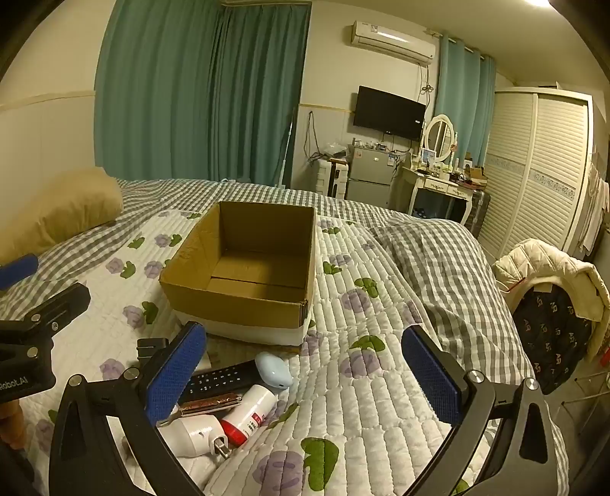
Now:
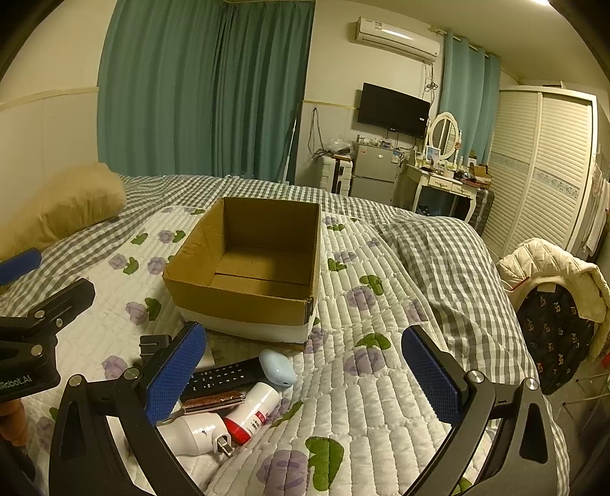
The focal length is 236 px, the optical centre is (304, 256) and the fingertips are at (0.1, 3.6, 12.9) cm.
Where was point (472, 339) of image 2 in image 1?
[467, 340]
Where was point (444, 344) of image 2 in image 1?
[440, 345]
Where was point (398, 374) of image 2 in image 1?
[392, 376]
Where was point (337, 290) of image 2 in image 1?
[332, 293]
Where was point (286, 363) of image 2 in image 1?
[282, 366]
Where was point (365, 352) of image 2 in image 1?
[359, 354]
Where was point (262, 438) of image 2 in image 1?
[258, 439]
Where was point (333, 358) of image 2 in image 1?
[328, 360]
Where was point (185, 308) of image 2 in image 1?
[182, 312]
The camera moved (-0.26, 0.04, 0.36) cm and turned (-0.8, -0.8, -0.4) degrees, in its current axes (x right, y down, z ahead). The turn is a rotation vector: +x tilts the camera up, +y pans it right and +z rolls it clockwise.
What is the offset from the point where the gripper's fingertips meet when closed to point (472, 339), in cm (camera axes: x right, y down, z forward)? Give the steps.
Same point in image 1: (467, 340)
Lens distortion: too large to triangulate
Estimated depth ≈ 20.7 cm
Right of the camera ≈ 19.4 cm
Down from the camera ≈ 9.6 cm
Offset = (right, down, depth) - fingertips = (19.4, 9.6, 20.7) - (0.1, 3.6, 12.9) = (19.3, 6.0, 7.8) cm
Is that point where the fingertips would close? no
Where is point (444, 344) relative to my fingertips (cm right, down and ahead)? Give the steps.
Same point in image 1: (440, 345)
Lens distortion: too large to triangulate
Estimated depth ≈ 21.4 cm
Right of the camera ≈ 15.5 cm
Down from the camera ≈ 9.8 cm
Offset = (right, down, depth) - fingertips = (15.5, 9.8, 21.4) - (0.1, 3.6, 12.9) = (15.4, 6.2, 8.5) cm
Is that point where the fingertips would close? no
